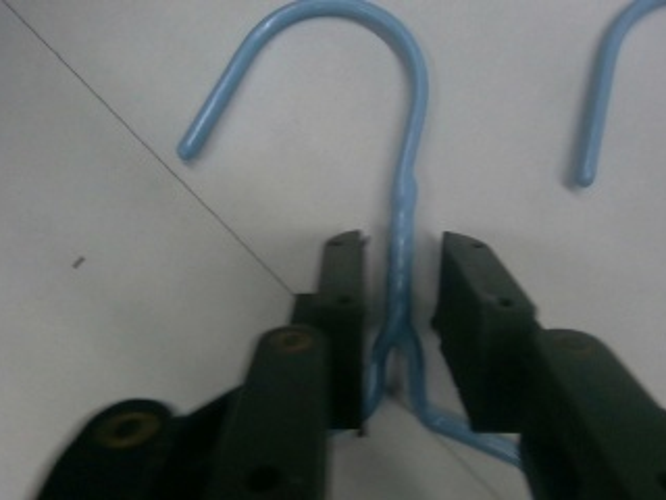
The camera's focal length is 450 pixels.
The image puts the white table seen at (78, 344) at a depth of 11.6 cm.
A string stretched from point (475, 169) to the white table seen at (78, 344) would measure 10.7 cm.
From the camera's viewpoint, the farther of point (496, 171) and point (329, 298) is point (496, 171).
